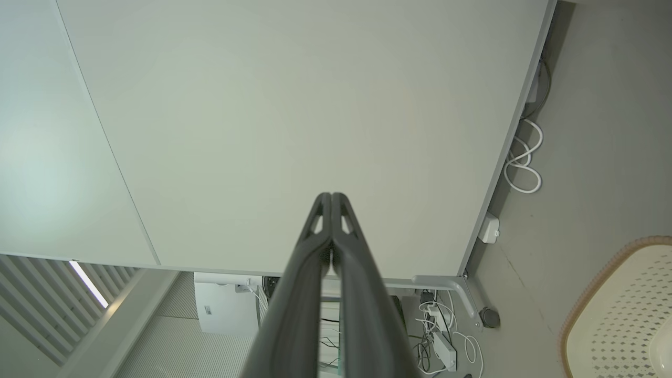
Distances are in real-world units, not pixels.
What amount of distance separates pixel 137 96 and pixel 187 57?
187 mm

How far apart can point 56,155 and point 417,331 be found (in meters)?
2.00

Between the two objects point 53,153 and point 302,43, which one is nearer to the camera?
point 302,43

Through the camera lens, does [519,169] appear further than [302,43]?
Yes

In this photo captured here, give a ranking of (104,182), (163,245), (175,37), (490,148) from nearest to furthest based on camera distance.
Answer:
(175,37) < (490,148) < (104,182) < (163,245)

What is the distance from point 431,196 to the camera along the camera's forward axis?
0.79 m

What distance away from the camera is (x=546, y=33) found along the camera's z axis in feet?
1.84

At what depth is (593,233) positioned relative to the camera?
19.95 inches

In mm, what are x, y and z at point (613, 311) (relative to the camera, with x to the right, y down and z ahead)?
(424, 187, 360)

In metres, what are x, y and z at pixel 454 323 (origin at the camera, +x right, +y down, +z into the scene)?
(0.550, 0.620, 1.154)

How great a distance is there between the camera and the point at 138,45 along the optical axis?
1.960 ft

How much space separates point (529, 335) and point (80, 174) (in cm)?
142.9

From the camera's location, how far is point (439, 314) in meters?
1.25

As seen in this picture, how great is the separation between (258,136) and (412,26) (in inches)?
18.47

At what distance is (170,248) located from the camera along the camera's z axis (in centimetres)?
95.6

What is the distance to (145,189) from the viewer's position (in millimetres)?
819

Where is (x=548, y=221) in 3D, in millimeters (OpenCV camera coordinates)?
(542, 86, 632)

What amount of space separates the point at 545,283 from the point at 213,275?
1.11 meters

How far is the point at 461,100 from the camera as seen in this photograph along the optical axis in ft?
2.12

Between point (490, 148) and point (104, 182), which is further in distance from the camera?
point (104, 182)

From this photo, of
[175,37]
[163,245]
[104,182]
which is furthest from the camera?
[163,245]

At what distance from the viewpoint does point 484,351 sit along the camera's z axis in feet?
2.94

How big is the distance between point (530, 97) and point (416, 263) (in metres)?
0.63
